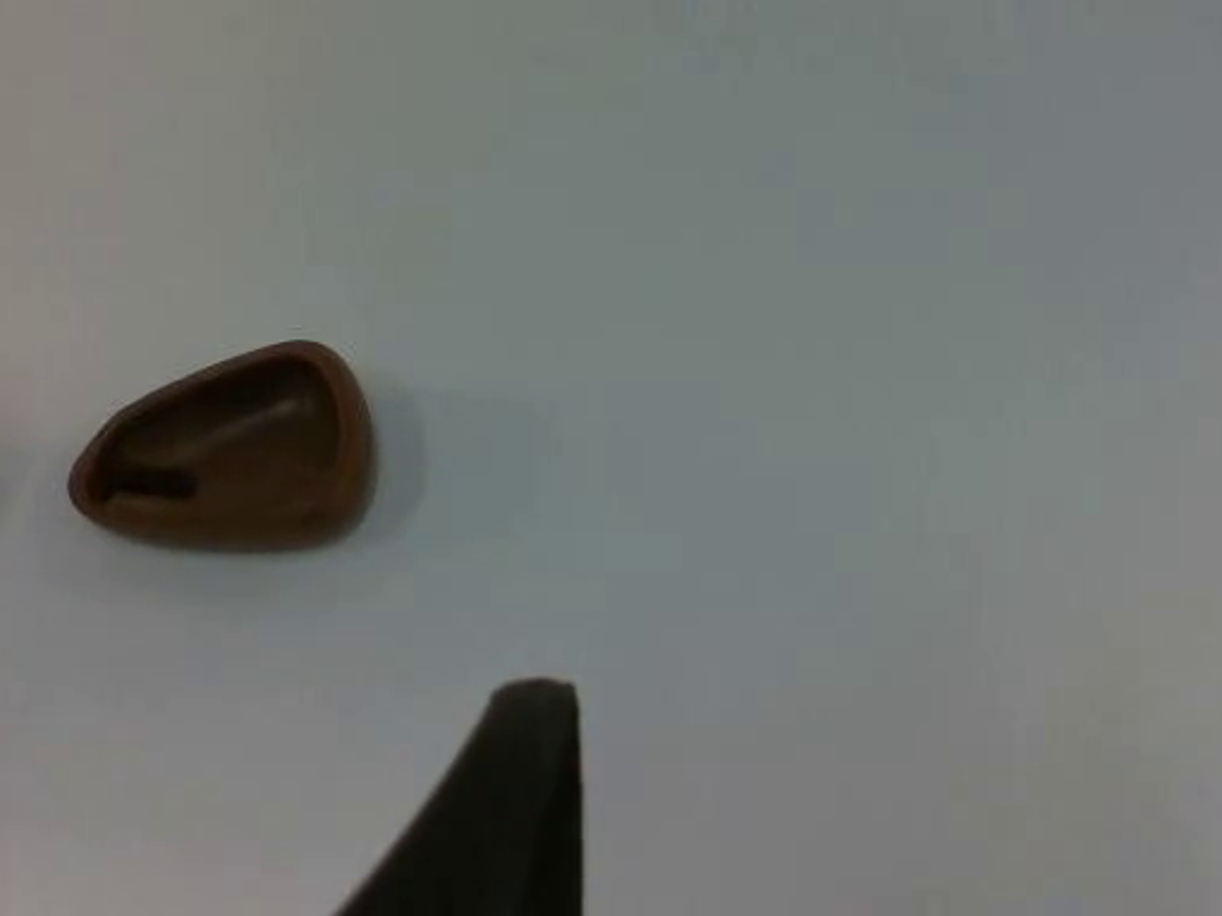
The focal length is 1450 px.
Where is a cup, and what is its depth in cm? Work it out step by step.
Location: (228, 448)
Opposite edges: (83, 516), (372, 420)
Span in the image = sqrt((372 - 83)^2 + (516 - 420)^2) = 305 px
Physical span ≈ 9.2 cm
Distance = focal length * physical span / span in the image = 1450 * 9.2 / 305 = 43.7 cm
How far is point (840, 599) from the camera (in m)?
0.443
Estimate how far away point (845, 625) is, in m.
0.436
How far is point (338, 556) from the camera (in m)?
0.461
